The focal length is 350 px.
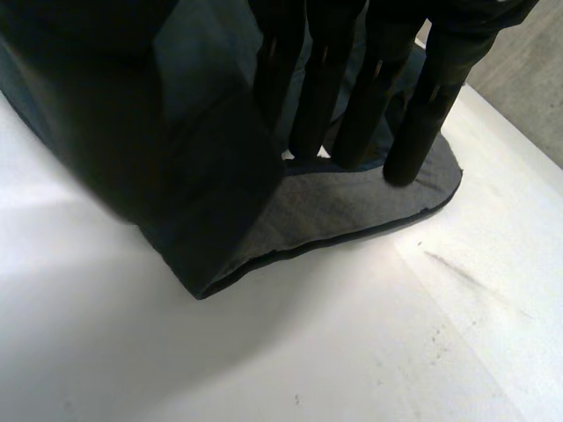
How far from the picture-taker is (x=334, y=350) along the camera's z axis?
132 millimetres

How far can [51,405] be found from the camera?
0.313ft

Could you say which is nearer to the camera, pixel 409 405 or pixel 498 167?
pixel 409 405

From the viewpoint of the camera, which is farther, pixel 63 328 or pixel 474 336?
pixel 474 336

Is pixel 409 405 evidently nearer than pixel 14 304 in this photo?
No

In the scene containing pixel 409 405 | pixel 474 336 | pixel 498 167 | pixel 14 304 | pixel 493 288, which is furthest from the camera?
pixel 498 167

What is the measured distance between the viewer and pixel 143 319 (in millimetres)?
116

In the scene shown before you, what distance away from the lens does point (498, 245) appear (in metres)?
0.252

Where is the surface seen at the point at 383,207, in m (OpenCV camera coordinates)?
(0.062, 0.000, 0.203)

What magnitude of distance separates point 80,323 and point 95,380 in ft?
0.060

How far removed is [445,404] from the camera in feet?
0.451

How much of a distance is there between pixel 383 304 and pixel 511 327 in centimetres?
9.4

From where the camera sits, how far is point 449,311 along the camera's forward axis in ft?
0.579

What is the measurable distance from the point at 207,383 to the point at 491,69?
2.324ft

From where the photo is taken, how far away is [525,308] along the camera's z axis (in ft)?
0.704

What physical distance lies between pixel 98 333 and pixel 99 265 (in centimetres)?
2.4

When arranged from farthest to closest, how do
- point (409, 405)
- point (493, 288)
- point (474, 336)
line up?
point (493, 288)
point (474, 336)
point (409, 405)

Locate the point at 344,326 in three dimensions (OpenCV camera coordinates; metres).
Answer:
(0.027, 0.048, 0.141)

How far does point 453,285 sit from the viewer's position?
0.193 metres

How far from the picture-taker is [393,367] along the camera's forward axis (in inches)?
5.45

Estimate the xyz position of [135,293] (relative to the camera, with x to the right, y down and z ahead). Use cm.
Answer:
(-5.0, 3.0, 12.1)

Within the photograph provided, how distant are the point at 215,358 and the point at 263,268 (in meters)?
0.041

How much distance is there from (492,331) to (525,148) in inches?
17.77
